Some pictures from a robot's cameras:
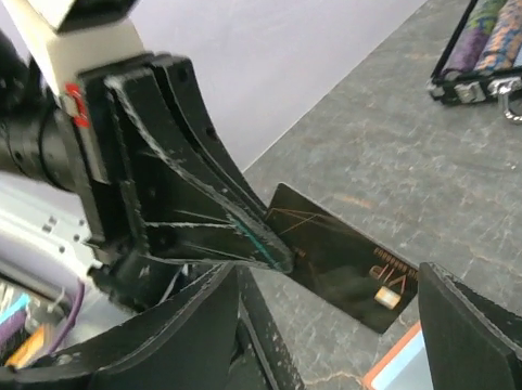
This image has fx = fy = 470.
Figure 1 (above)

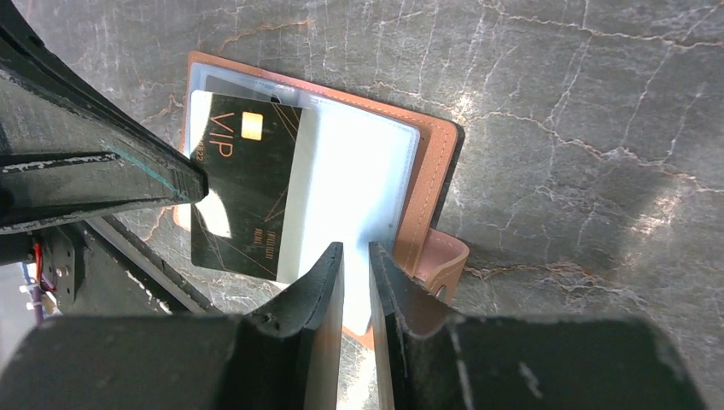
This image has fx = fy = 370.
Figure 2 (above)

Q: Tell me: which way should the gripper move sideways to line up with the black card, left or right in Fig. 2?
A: left
